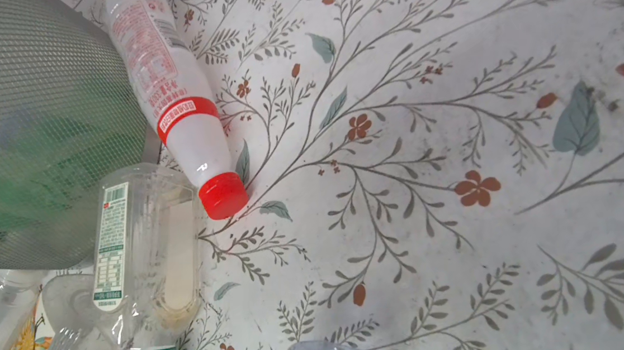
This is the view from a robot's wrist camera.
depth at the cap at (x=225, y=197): 24.6 centimeters
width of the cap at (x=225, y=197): 2.9 centimeters
